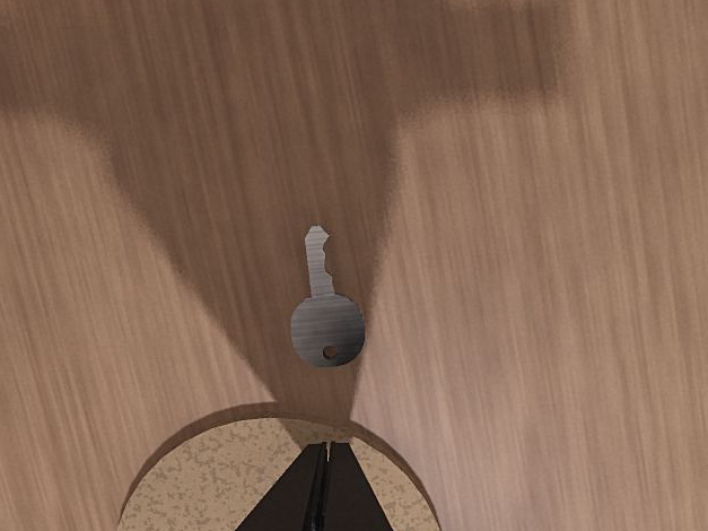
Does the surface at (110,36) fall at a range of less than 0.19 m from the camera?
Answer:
Yes
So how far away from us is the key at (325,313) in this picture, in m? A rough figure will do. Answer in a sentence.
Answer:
The depth of the key at (325,313) is 0.12 m.
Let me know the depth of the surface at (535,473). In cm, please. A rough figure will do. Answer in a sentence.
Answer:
From the viewpoint of this photo, the surface at (535,473) is 13 cm away.
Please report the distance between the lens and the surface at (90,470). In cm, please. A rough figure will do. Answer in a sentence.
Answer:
The camera sees the surface at (90,470) at a depth of 13 cm.
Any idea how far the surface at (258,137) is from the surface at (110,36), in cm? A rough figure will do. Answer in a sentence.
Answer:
Between the surface at (258,137) and the surface at (110,36), the distance is 5 cm.
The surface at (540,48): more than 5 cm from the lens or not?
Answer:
Yes
